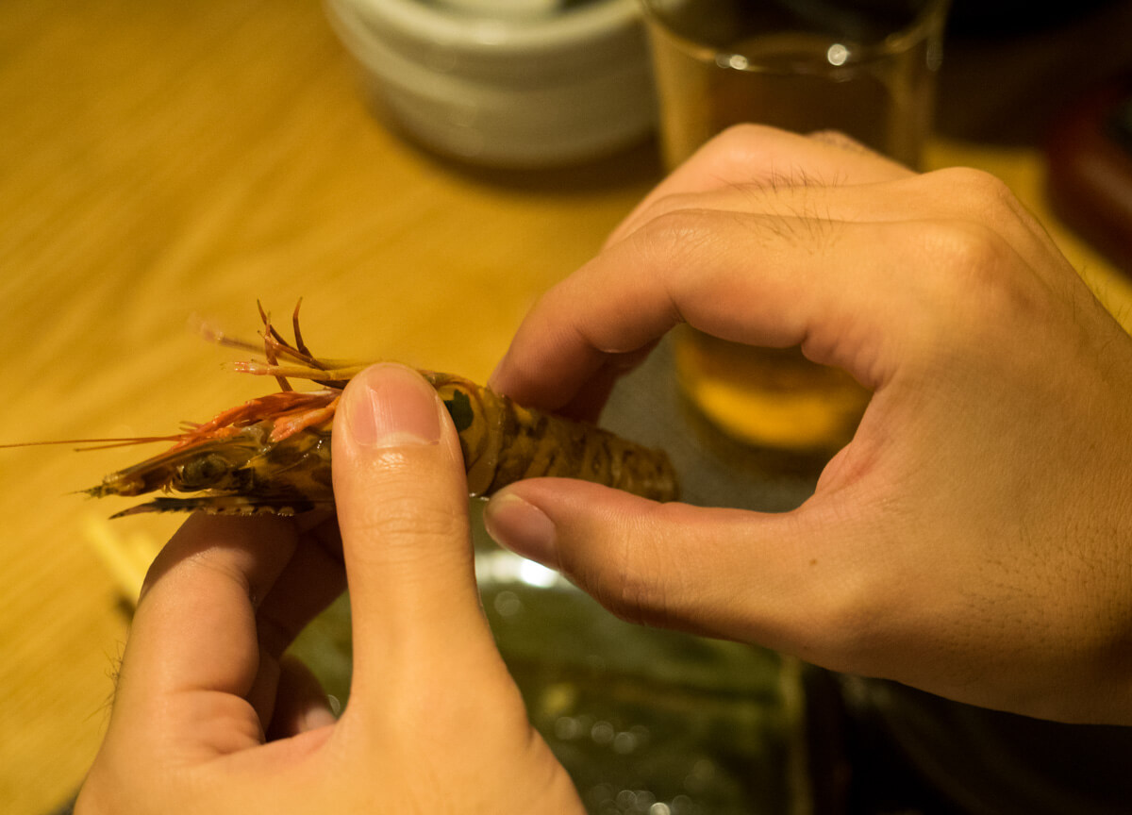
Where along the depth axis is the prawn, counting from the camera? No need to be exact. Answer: 19 cm
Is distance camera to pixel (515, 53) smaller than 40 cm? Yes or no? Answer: yes
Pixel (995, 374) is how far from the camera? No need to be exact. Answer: 18 cm
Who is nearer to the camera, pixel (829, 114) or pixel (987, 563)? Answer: pixel (987, 563)
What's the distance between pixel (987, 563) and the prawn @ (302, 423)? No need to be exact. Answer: 10 cm
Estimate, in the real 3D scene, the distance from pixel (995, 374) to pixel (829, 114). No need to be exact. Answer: 10 cm
